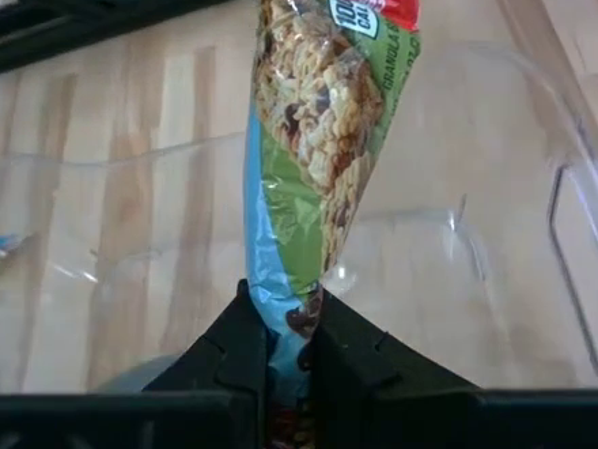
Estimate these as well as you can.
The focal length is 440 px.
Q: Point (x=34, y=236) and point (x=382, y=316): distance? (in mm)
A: 254
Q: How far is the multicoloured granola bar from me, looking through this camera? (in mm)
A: 77
